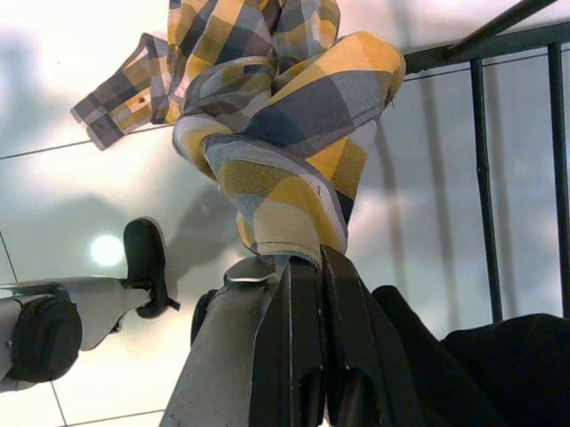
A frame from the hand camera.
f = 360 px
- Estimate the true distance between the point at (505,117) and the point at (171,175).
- Measured in 3D, the distance from the point at (505,117) to the point at (171,175) is 60.8 centimeters.
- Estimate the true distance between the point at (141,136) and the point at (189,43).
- Measured in 3D, the distance from the point at (141,136) to the point at (189,43) is 20.1 centimeters.
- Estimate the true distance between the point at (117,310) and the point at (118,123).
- Measured in 3D, the distance from the point at (117,310) to the point at (118,123) is 31.8 centimeters.
